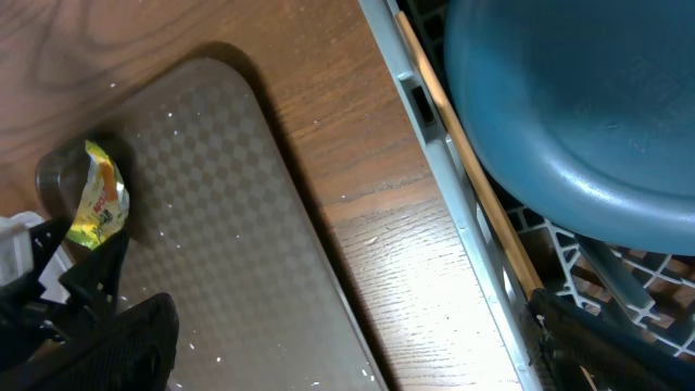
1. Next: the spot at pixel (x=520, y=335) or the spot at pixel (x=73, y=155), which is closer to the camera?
Looks like the spot at pixel (x=520, y=335).
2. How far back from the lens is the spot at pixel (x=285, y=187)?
Around 11.6 inches.
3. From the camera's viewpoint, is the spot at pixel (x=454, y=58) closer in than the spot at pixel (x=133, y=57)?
Yes.
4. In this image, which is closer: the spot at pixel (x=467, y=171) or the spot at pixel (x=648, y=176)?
The spot at pixel (x=648, y=176), by the look of it.
